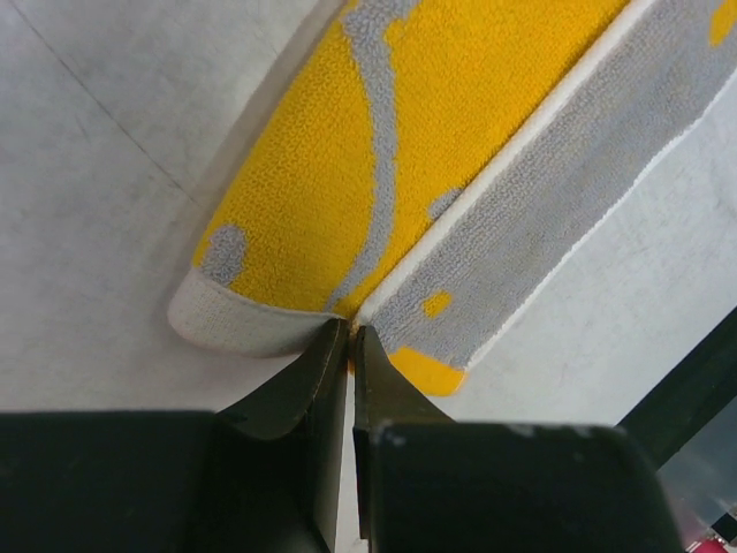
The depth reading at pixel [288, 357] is 15.2 cm.
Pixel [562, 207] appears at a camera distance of 16.1 cm.
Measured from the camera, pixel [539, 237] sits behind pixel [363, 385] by 6.9 cm.
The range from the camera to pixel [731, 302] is 27.6 cm.
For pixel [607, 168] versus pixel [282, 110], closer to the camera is pixel [282, 110].
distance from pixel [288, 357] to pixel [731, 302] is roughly 28.0 cm
